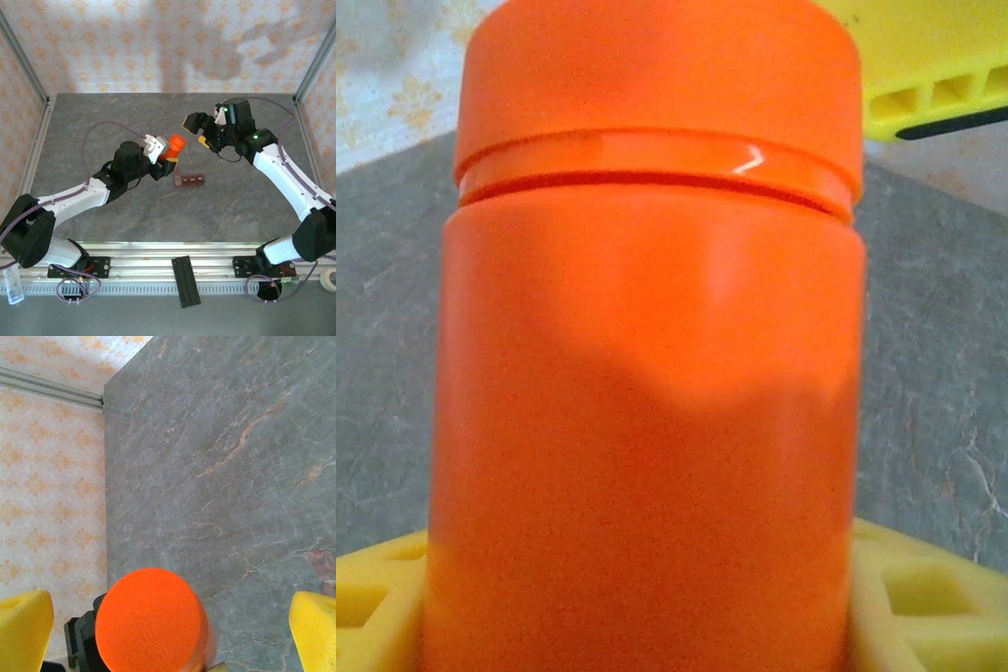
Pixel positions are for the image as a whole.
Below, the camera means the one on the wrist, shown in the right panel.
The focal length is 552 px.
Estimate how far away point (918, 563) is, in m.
0.07
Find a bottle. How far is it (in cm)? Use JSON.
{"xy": [647, 351], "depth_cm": 5.3}
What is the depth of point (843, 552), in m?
0.06
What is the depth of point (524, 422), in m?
0.06
